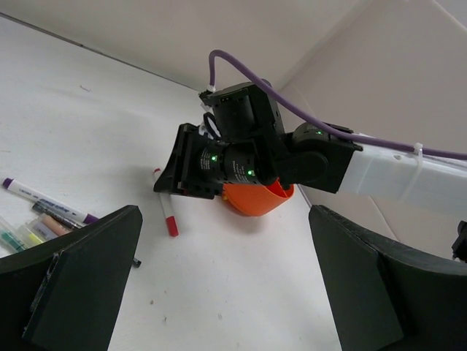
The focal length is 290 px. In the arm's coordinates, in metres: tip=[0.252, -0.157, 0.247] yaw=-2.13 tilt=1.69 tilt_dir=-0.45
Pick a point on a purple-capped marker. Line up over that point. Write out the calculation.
Purple-capped marker: at (12, 186)
Going straight down, the gripper lands at: (68, 340)
Offset right in the picture ≈ -0.121 m
Offset up in the picture ≈ 0.131 m
Picture right, in the arm's axes = (cos(yaw), sin(yaw)) = (cos(-2.13), sin(-2.13)) = (-0.531, -0.848)
Picture up, in the arm's axes = (-sin(yaw), cos(yaw)) = (0.848, -0.531)
Move = offset right × picture right + offset up × picture up = -0.121 × (-0.531, -0.848) + 0.131 × (0.848, -0.531) = (0.175, 0.033) m
New position = tip + move = (0.252, -0.157) + (0.175, 0.033) = (0.427, -0.124) m
Length of the move = √(0.175² + 0.033²) = 0.178 m
Lined up before the move (within 0.02 m)? 0.178 ≥ 0.02, so no
